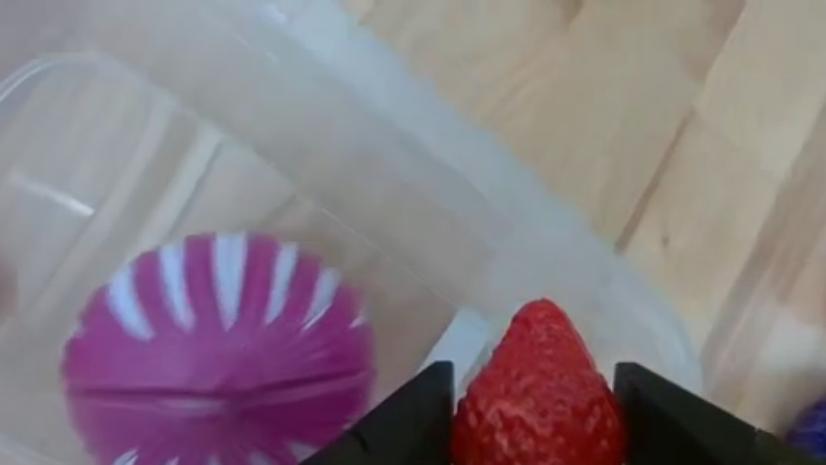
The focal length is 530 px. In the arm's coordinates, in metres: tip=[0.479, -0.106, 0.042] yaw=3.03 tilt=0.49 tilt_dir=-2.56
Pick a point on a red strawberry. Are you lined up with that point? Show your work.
Red strawberry: pixel (537, 415)
Going straight down, the gripper lands at: (541, 390)
Error right in the image: about -0.011 m
Error up in the image: about 0.002 m
Image right, in the arm's axes = (cos(yaw), sin(yaw)) = (cos(3.03), sin(3.03)) = (-0.994, 0.111)
Image up, in the arm's axes = (-sin(yaw), cos(yaw)) = (-0.111, -0.994)
Move = error right * image right + error up * image up = -0.011 * (-0.994, 0.111) + 0.002 * (-0.111, -0.994) = (0.011, -0.003) m
New position = tip + move = (0.479, -0.106) + (0.011, -0.003) = (0.490, -0.109) m
Length of the move = sqrt(0.011^2 + (-0.003)^2) = 0.011 m
Lined up (within 0.02 m)? 0.011 < 0.02, so yes
